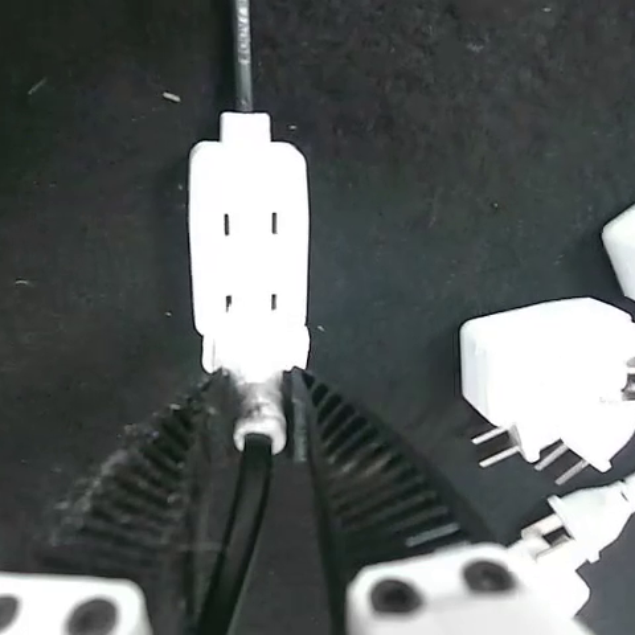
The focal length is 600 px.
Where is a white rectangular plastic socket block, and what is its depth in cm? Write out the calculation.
Location: (249, 201)
Opposite edges: (191, 246), (307, 246)
Size in the image = 307 - 191 = 116 px
Physical size ≈ 2.9 cm
Distance from the camera = focal length * physical size / size in the image = 600 * 2.9 / 116 = 15.0 cm
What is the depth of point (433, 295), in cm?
19.0
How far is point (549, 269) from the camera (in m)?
0.19
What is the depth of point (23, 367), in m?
0.17
